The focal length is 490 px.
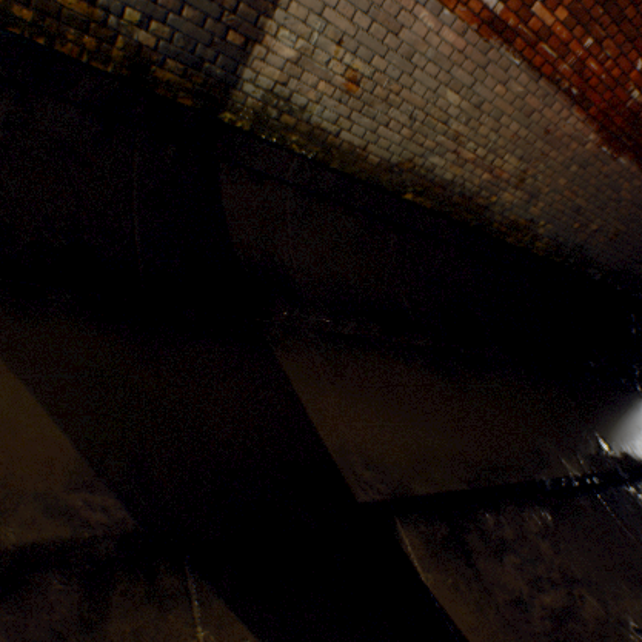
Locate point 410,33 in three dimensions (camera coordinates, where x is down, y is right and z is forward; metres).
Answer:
(-2.29, 0.75, 4.00)

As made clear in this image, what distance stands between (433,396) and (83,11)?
366 cm

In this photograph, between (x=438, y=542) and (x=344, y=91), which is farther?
(x=344, y=91)

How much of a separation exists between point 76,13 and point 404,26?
90.2 inches

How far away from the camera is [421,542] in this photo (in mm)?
2777

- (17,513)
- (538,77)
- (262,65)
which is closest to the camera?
(17,513)

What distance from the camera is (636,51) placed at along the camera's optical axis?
15.2 ft

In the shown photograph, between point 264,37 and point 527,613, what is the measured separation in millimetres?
4222

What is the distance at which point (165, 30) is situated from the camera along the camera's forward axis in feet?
11.7

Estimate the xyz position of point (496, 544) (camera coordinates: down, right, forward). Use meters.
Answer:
(1.47, 1.17, 3.06)

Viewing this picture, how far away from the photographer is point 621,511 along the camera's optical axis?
4121 mm

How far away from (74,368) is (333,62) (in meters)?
2.98

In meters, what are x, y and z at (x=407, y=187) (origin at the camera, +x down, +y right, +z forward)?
(-1.38, 0.94, 5.15)

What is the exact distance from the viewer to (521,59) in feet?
14.5

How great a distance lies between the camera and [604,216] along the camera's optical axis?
6.52m

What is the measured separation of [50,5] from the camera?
3.32 metres

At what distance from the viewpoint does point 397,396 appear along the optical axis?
392 centimetres

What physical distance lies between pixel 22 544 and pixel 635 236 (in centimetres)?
816

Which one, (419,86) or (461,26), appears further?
(419,86)

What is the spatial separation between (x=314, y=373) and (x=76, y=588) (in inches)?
80.2

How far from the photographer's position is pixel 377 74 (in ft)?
13.7

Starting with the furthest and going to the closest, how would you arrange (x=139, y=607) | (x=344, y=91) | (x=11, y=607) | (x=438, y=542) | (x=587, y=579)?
(x=344, y=91) > (x=587, y=579) > (x=438, y=542) > (x=139, y=607) > (x=11, y=607)
